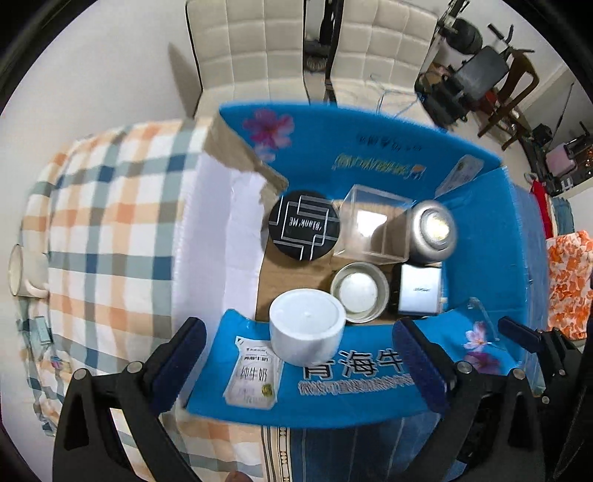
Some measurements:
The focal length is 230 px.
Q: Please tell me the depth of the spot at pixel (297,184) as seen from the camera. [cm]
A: 25.2
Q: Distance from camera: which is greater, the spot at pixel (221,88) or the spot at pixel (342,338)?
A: spot at pixel (221,88)
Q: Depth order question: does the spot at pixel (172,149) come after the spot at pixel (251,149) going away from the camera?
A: yep
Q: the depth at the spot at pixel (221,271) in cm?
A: 20.6
